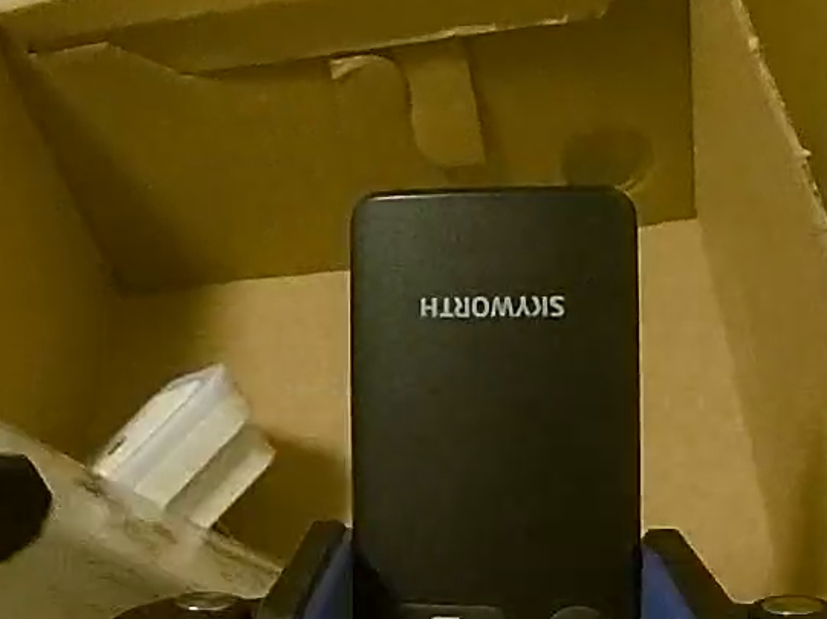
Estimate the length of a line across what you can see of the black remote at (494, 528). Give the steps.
Actual size ≈ 3.5 cm
Endpoints: (350, 530), (639, 528)
Size in the image = √((639 - 350)² + (530 - 528)²) = 289 px
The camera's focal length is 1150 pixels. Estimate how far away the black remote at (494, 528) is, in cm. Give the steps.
Depth = focal length · actual size / size in the image = 1150 · 3.5 / 289 = 13.9 cm
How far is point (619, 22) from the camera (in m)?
0.32
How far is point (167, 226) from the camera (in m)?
0.37
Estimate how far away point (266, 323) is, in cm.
37.6
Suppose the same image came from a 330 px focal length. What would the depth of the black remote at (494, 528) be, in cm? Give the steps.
Depth = focal length · actual size / size in the image = 330 · 3.5 / 289 = 4.0 cm
